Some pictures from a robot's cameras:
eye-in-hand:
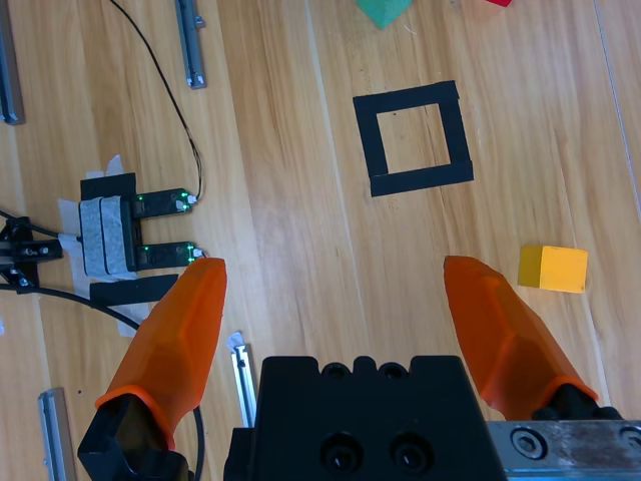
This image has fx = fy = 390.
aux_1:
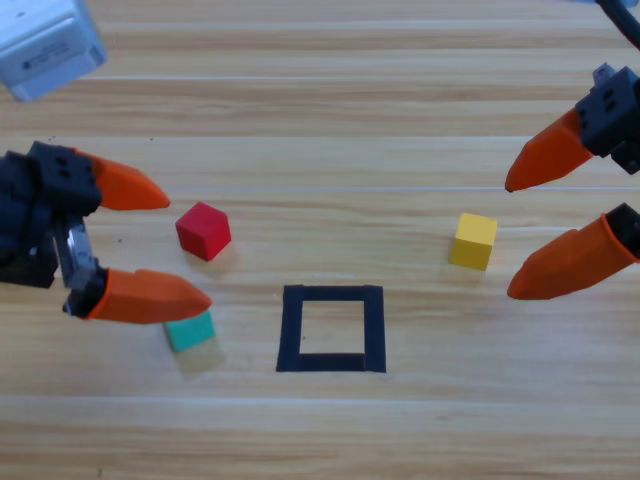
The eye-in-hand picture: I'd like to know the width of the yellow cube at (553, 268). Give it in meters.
0.038
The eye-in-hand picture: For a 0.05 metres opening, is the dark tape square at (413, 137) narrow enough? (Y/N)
N
